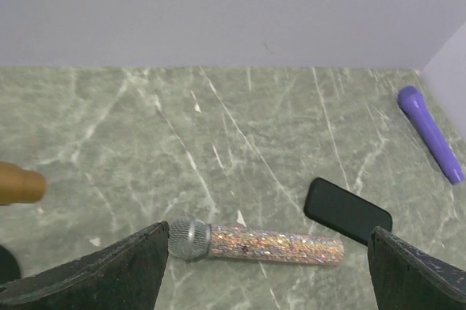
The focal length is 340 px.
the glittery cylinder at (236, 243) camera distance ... 15.9in
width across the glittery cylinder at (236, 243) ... 1.4in
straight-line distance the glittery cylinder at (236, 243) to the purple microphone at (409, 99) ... 20.8in
